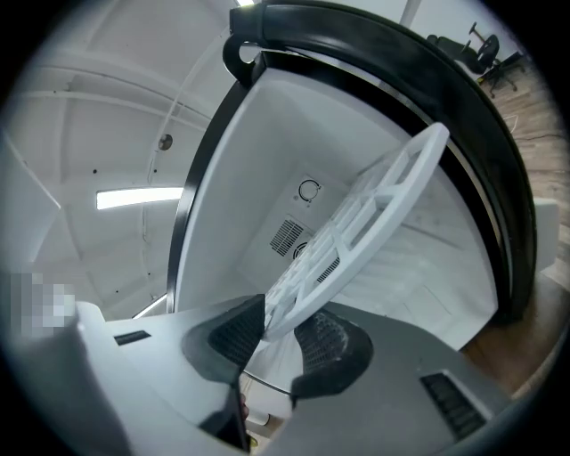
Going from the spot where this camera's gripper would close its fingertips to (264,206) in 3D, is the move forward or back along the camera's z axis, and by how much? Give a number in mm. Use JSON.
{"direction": "forward", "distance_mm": 139}

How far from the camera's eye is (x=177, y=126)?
4.603 feet

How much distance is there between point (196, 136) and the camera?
5.917ft

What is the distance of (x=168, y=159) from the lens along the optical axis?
1631 mm

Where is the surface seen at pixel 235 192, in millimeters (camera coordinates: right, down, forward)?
(-53, -39, 141)

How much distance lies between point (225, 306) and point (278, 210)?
0.242m

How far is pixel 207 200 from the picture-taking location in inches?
4.36

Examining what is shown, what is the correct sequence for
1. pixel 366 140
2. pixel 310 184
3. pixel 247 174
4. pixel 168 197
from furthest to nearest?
pixel 168 197
pixel 310 184
pixel 247 174
pixel 366 140

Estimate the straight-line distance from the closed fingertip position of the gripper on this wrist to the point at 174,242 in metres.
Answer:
0.122

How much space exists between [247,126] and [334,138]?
0.256 feet

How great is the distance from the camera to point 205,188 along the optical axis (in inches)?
3.97

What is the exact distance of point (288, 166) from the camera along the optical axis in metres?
0.217

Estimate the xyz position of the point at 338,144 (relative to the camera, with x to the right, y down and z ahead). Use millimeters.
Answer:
(54, -82, 114)

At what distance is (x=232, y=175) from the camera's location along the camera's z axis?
118mm

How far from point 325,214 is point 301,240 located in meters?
0.080

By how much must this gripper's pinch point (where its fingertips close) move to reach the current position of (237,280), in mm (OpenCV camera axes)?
(-117, 87, 227)

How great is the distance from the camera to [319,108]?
0.078m

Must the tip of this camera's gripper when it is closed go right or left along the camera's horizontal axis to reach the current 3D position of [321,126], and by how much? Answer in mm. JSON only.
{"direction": "right", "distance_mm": 39}

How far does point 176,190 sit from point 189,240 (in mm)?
2101

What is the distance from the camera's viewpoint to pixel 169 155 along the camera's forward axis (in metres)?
1.598

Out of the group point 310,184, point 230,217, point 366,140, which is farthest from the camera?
point 310,184

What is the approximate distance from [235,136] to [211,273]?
0.711ft

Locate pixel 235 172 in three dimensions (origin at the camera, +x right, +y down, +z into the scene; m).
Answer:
(-0.046, -0.054, 0.119)

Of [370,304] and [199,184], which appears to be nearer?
[199,184]

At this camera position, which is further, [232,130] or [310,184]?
[310,184]

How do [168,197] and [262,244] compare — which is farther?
[168,197]

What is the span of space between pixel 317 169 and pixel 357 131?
0.174 meters
